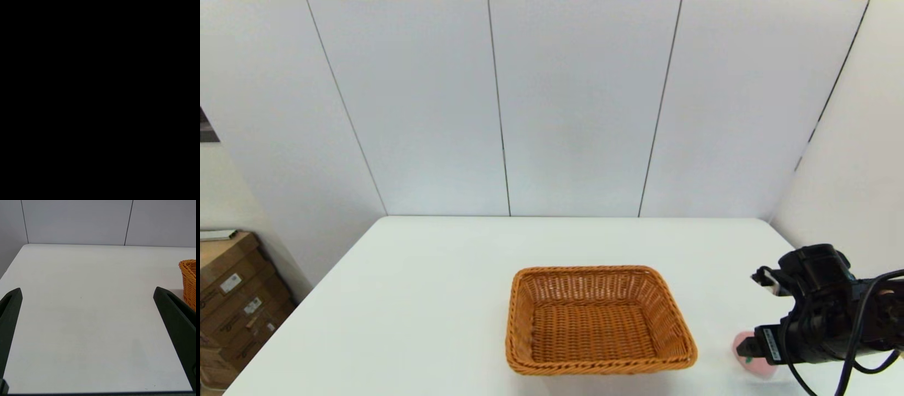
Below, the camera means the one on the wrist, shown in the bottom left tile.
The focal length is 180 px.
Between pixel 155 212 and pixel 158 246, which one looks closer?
pixel 155 212

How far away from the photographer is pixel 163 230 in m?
0.711

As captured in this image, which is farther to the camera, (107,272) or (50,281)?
(107,272)

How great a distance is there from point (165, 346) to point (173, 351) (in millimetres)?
16

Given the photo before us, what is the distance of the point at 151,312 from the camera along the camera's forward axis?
0.436 metres

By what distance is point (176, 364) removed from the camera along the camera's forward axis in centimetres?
33.4

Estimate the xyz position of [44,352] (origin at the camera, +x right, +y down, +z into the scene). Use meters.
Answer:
(-0.100, 0.102, 0.316)

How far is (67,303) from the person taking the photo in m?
0.428

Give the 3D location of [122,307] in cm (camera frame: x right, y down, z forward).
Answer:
(5.8, 2.3, 44.0)

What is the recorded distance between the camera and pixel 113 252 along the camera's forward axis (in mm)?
678

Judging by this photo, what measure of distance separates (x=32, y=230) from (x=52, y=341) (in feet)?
1.628

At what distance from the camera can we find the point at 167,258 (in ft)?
2.221

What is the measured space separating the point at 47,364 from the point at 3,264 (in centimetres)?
60.8

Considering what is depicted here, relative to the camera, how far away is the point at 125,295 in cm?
47.7

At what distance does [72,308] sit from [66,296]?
0.155 feet

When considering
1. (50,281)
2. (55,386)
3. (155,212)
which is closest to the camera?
(55,386)

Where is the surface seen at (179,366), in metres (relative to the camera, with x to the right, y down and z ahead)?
(0.145, 0.124, 0.333)

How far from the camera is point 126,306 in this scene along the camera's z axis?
17.47 inches

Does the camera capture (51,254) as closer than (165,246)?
Yes

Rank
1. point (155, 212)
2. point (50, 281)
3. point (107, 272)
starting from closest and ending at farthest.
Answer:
point (50, 281) → point (107, 272) → point (155, 212)

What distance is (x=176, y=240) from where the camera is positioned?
2.444 feet

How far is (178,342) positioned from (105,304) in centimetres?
34.1

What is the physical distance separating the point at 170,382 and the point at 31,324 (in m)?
0.284
